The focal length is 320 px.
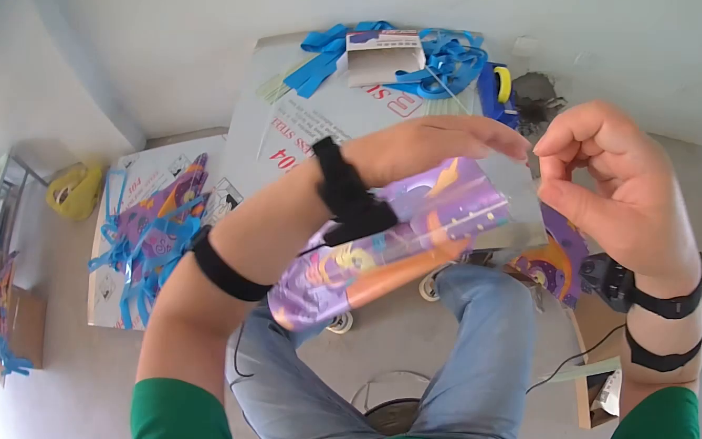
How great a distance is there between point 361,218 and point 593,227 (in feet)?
0.656

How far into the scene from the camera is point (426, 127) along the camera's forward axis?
0.795 ft

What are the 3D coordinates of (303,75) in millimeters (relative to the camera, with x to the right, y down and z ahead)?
(-152, -409, 863)

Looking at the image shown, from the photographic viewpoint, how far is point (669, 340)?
0.533 feet

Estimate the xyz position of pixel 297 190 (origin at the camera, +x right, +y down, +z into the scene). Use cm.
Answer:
(-4.3, -2.3, 25.4)

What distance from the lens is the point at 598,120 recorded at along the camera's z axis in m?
0.115

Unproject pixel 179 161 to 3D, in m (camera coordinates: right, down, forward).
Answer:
(-0.746, -0.245, 1.225)

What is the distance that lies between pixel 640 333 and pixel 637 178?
0.194 m

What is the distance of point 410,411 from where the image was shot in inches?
22.01

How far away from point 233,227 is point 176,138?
4.517 feet

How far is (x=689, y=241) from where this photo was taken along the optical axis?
11.0 cm

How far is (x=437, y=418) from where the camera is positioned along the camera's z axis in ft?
1.546

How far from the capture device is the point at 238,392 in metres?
0.538

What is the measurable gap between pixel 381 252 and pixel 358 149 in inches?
4.68

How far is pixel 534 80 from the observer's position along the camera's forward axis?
109.0cm

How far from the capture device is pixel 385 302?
3.378 feet
